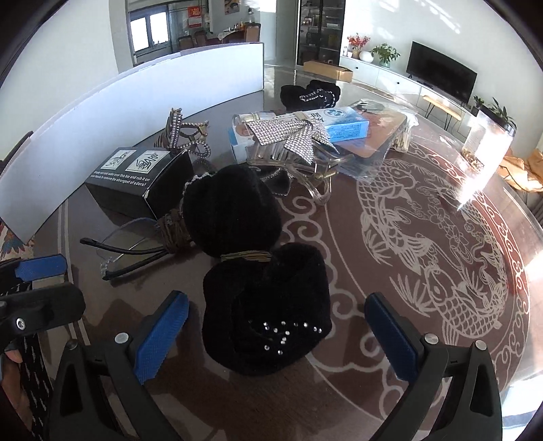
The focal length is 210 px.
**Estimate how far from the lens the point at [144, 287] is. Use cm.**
11.8 cm

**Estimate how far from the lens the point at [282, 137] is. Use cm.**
12.6 cm

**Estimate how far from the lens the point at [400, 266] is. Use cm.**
13.1 cm

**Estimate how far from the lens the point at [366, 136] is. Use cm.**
20.1 cm

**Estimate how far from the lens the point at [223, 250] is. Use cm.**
10.2 cm

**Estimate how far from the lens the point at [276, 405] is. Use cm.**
8.2 cm

